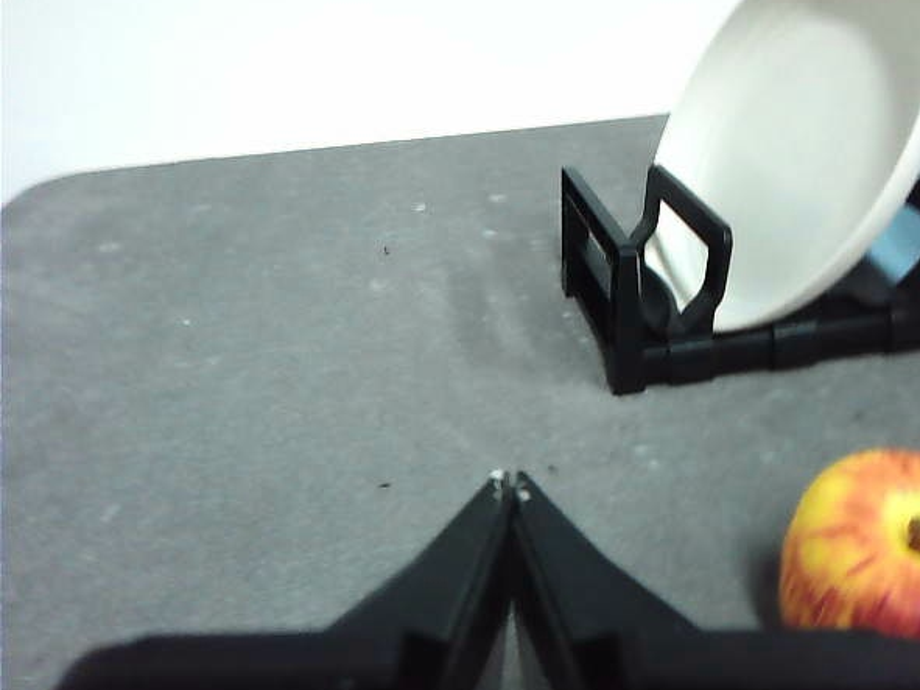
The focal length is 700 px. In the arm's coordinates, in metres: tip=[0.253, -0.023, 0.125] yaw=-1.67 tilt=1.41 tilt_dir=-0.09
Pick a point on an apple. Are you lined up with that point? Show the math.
Apple: at (891, 539)
Where the gripper would land if lowered vertically: below the picture
Error right in the picture ~ 0.100 m
Error up in the picture ~ 0.038 m
Picture right, in the arm's axes = (cos(yaw), sin(yaw)) = (cos(-1.67), sin(-1.67)) = (-0.099, -0.995)
Picture up, in the arm's axes = (-sin(yaw), cos(yaw)) = (0.995, -0.099)
Move = error right * picture right + error up * picture up = 0.100 * (-0.099, -0.995) + 0.038 * (0.995, -0.099) = (0.028, -0.103) m
Goal = tip + move = (0.253, -0.023) + (0.028, -0.103) = (0.281, -0.126) m
Distance to move = sqrt(0.028**2 + (-0.103)**2) = 0.107 m
Lined up (within 0.02 m)? 0.107 >= 0.02, so no
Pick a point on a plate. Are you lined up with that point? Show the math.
Plate: at (800, 130)
Where the gripper would land if lowered vertically: below the picture
Error right in the picture ~ 0.153 m
Error up in the picture ~ 0.284 m
Picture right, in the arm's axes = (cos(yaw), sin(yaw)) = (cos(-1.67), sin(-1.67)) = (-0.099, -0.995)
Picture up, in the arm's axes = (-sin(yaw), cos(yaw)) = (0.995, -0.099)
Move = error right * picture right + error up * picture up = 0.153 * (-0.099, -0.995) + 0.284 * (0.995, -0.099) = (0.267, -0.180) m
Goal = tip + move = (0.253, -0.023) + (0.267, -0.180) = (0.520, -0.203) m
Distance to move = sqrt(0.267**2 + (-0.180)**2) = 0.322 m
Lined up (within 0.02 m)? 0.322 >= 0.02, so no
